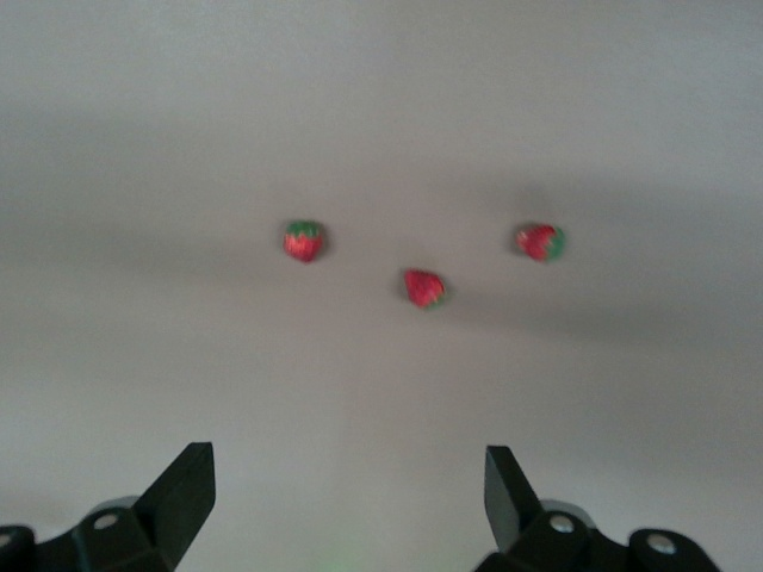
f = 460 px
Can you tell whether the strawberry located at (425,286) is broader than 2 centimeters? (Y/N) Y
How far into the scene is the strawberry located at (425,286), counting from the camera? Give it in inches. The camera is 15.4 inches from the strawberry located at (425,286).
